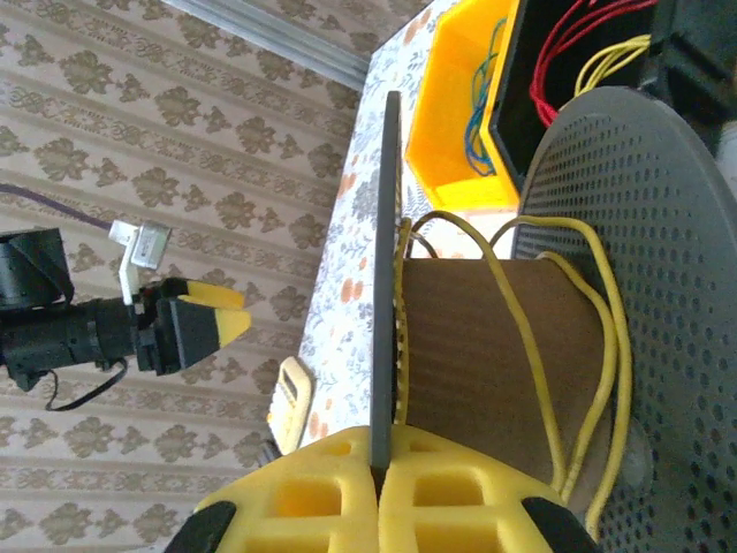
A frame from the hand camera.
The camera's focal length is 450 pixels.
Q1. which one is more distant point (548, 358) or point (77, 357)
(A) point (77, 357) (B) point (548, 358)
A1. (A) point (77, 357)

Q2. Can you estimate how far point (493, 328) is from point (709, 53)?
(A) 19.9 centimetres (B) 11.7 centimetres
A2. (A) 19.9 centimetres

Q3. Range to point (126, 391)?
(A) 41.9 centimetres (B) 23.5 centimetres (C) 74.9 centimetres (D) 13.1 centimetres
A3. (C) 74.9 centimetres

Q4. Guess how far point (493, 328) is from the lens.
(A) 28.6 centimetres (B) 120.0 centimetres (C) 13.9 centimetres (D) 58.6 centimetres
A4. (C) 13.9 centimetres

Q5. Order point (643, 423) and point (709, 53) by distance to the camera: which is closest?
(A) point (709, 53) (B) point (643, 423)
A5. (B) point (643, 423)

